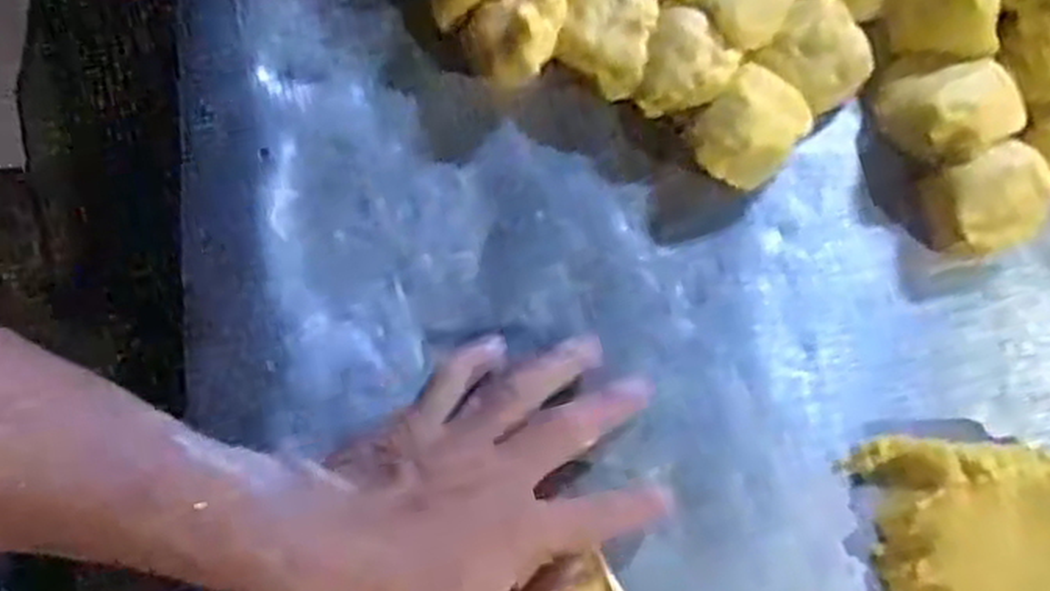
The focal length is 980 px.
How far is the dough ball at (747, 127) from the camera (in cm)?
48.2
